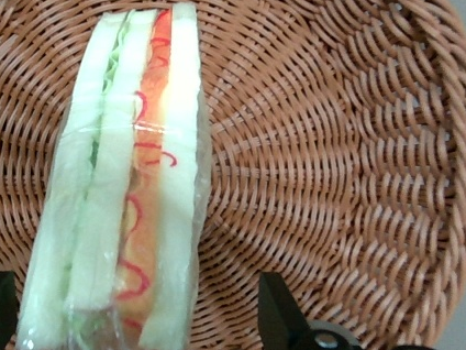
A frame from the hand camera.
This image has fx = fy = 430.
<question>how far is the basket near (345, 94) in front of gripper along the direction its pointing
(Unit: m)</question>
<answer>0.07 meters.</answer>
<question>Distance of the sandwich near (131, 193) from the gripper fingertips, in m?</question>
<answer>0.05 meters.</answer>
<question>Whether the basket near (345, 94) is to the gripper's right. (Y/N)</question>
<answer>Y.</answer>
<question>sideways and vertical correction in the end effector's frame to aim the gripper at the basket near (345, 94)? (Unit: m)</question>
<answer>0.10 meters right, then 0.07 meters up.</answer>
